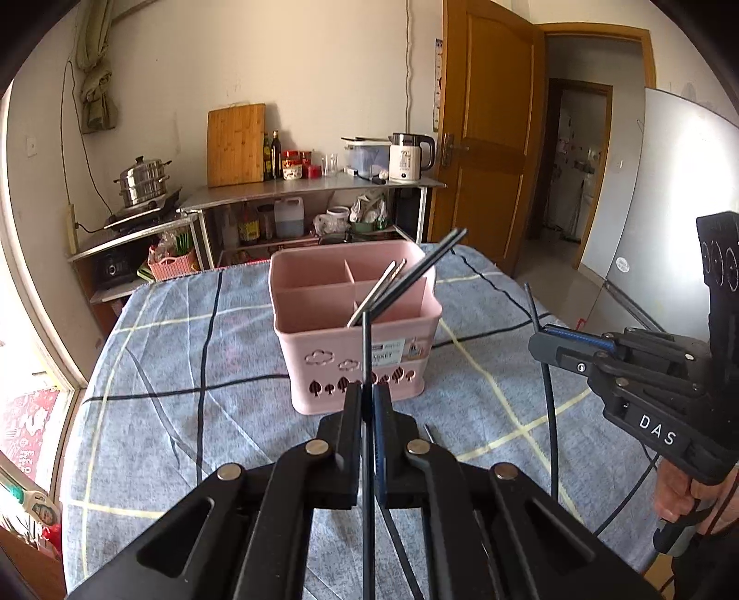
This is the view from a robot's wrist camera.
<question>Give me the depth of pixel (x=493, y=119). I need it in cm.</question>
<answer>114</answer>
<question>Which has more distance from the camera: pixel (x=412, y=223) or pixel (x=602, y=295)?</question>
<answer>pixel (x=412, y=223)</answer>
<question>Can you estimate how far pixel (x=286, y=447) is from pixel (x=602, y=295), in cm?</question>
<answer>109</answer>
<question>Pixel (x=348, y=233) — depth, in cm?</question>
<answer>136</answer>
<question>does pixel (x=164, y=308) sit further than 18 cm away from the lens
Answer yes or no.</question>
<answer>yes</answer>
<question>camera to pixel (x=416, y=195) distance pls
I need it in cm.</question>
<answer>129</answer>
